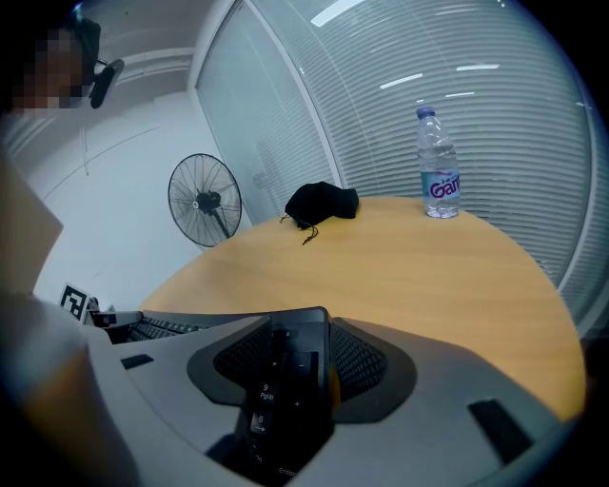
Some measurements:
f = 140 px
### In terms of distance from the camera, does the spot at pixel 191,245 exceed the spot at pixel 225,327?
yes

### Tell me how far into the scene the spot at pixel 411,330 sits, measured from the camera.
9.9 cm

### Estimate how far the spot at pixel 205,348 lies from the spot at pixel 191,245 in the physical scene.
125.6 cm

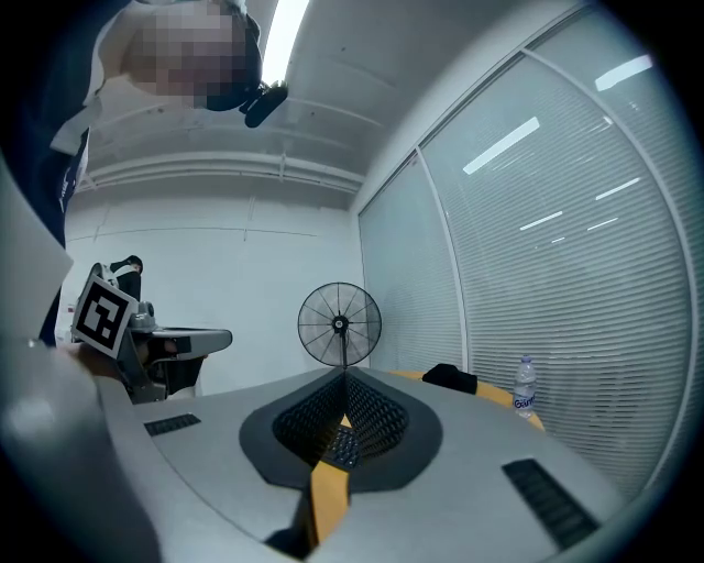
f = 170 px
### In terms of distance from the camera, does the spot at pixel 480,316 exceed the spot at pixel 329,257?
no

### Tell me how far into the scene the spot at pixel 281,301 sits, measured from the camera.
127.9 cm

### Estimate how far the spot at pixel 329,257 lies from the spot at pixel 220,206 in the physical scene.
113.0 cm

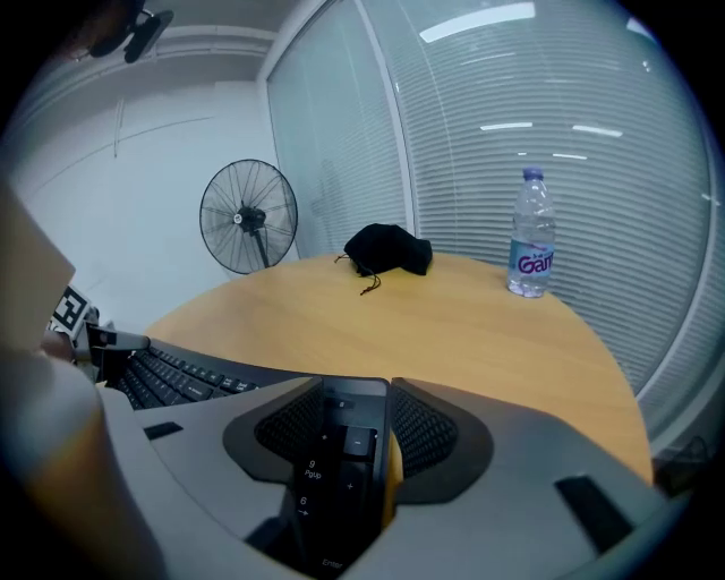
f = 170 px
### In terms of distance from the camera, does the spot at pixel 289,434 exceed the spot at pixel 397,366?
no

### Tell me how far into the scene the spot at pixel 446,380 sits, measured from the camera.
13.1 cm

### Estimate how far the spot at pixel 397,366 lies from the spot at pixel 518,233 in the physical scene.
26.1 cm

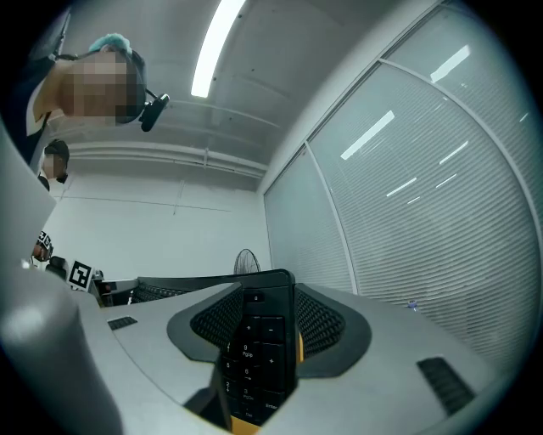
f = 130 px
### Tell me how far into the scene the spot at pixel 204,319 sits, measured from the camera.
5.9 cm

### Estimate how far the spot at pixel 181,314 lies from the spot at pixel 204,319 in the physical scene.
1.4 cm

